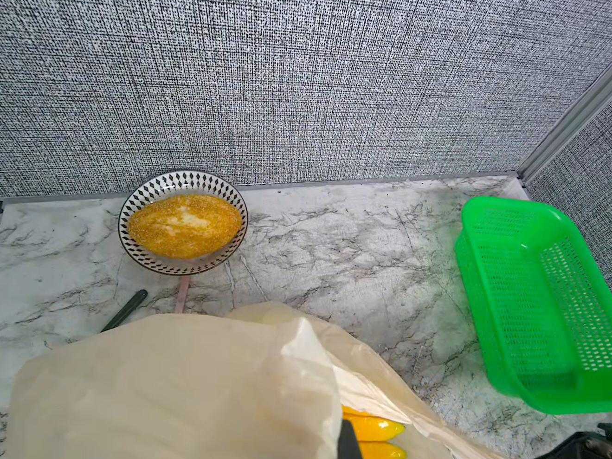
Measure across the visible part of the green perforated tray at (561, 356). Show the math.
Real span ≈ 37.3 cm
Edge pixels: (521, 201), (577, 412)
Span in the image = √((577 - 521)² + (412 - 201)²) = 218 px
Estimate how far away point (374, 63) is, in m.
0.52
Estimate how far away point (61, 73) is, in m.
0.42
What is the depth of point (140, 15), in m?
0.39
